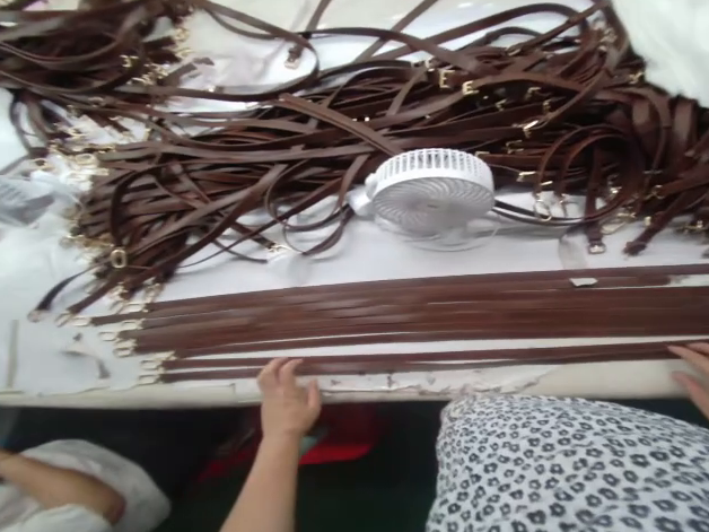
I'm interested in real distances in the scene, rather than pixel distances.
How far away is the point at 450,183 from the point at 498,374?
15.48 inches

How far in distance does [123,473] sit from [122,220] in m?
0.760

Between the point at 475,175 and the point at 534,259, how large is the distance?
0.245 metres

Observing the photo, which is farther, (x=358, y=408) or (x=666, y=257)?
(x=358, y=408)

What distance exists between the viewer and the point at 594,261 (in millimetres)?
521

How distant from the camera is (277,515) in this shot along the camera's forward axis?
1.239ft

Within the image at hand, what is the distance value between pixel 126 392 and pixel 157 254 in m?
0.351

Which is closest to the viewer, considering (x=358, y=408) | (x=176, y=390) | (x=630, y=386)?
(x=630, y=386)

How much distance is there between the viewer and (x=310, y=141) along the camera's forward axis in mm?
633

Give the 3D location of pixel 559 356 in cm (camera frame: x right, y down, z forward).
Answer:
(32.4, 19.1, 51.3)

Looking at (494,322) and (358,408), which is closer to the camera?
(494,322)

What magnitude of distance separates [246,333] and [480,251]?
0.464 metres

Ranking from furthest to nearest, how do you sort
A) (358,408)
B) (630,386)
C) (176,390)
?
(358,408), (176,390), (630,386)

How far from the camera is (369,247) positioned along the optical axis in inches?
25.34

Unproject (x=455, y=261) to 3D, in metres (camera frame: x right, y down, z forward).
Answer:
(0.178, -0.011, 0.597)

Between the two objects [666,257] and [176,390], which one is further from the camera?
[176,390]

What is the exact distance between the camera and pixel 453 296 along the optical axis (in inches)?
22.77

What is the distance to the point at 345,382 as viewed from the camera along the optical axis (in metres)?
0.603

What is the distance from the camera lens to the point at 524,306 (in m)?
0.538

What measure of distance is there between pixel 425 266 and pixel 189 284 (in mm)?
468

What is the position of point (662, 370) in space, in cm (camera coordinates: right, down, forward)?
(45.5, 20.6, 45.7)

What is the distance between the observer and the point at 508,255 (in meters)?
0.572

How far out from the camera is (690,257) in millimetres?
481
